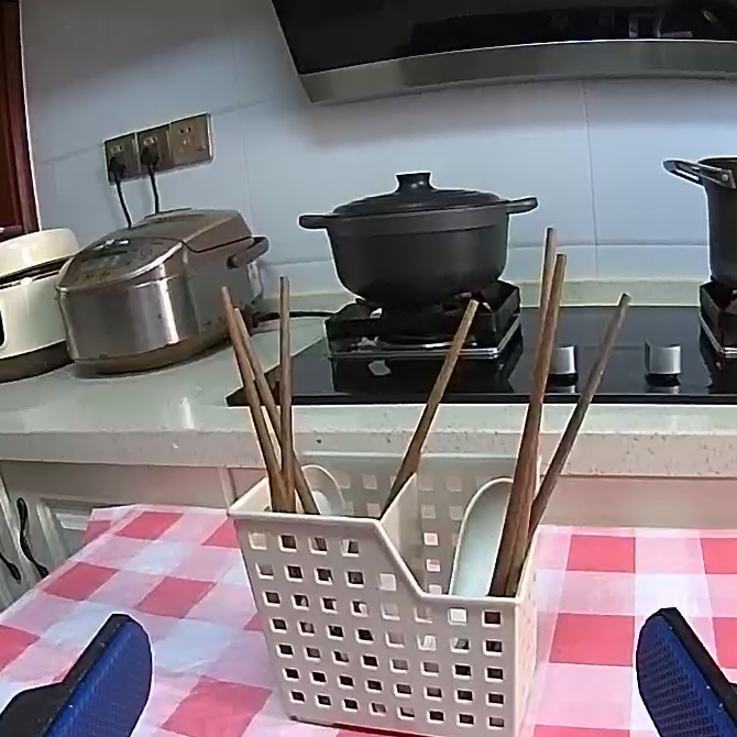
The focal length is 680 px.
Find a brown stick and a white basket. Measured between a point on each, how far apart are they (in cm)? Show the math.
Brown stick: at (528, 449), depth ~ 34.6 cm
White basket: at (369, 648), depth ~ 34.7 cm
Gap in the image plane ~ 13.3 cm
Depth gap = 34.7 - 34.6 = 0.1 cm
Distance = sqrt(gap in the image plane**2 + depth gap**2) = sqrt(13.3**2 + 0.1**2) = 13.3 cm
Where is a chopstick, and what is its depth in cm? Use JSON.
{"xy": [411, 459], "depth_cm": 38.2}
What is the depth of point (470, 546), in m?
0.369
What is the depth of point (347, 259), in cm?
80.5
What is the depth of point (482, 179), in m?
1.053
